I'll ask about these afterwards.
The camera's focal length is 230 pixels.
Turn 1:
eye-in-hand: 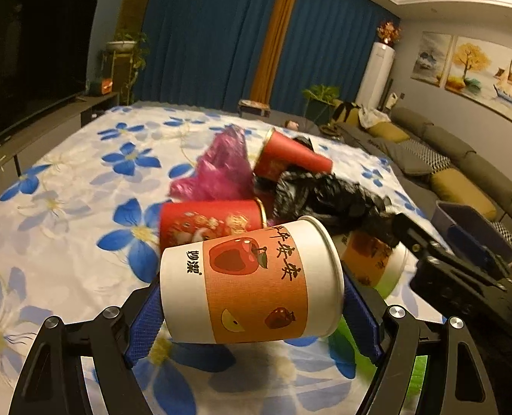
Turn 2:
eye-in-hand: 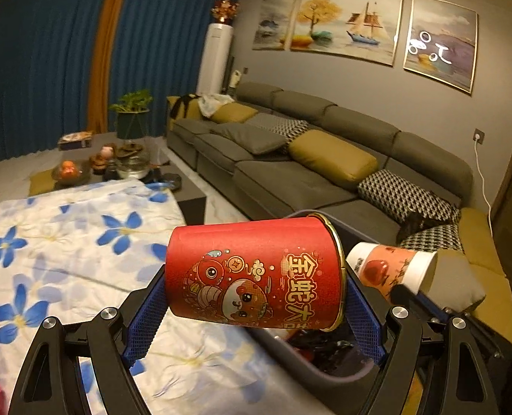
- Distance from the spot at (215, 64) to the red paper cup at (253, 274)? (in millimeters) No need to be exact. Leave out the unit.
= 3222
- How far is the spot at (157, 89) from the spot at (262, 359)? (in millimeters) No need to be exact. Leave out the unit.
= 3262
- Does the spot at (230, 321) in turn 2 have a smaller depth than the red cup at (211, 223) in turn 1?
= yes
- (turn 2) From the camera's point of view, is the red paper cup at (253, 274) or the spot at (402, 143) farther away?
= spot at (402, 143)
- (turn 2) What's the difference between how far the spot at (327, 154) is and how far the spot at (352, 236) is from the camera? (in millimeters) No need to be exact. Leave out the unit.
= 1169
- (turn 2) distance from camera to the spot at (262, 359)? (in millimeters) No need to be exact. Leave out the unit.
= 209
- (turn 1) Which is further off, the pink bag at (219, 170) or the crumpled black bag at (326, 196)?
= pink bag
